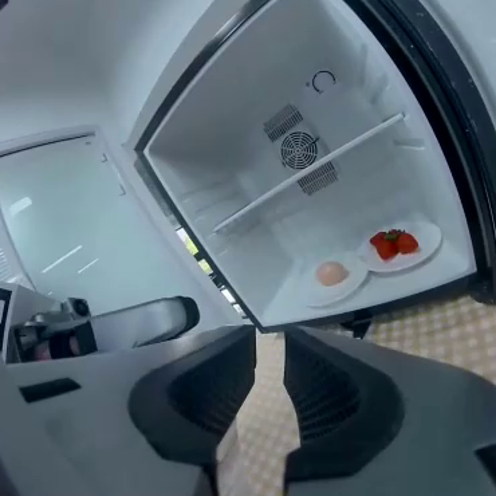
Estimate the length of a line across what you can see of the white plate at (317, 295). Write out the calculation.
Real size ~ 13.2 cm
Edges: (304, 295), (363, 262)
Apparent size = sqrt((363 - 304)**2 + (295 - 262)**2) = 68 px
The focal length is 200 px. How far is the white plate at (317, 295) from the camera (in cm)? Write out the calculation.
Depth = focal length * real size / apparent size = 200 * 13.2 / 68 = 38.8 cm
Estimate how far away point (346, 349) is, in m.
0.07
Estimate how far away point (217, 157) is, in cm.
47.8
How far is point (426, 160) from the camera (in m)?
0.21
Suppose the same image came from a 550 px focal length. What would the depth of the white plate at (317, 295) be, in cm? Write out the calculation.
Depth = focal length * real size / apparent size = 550 * 13.2 / 68 = 106.8 cm
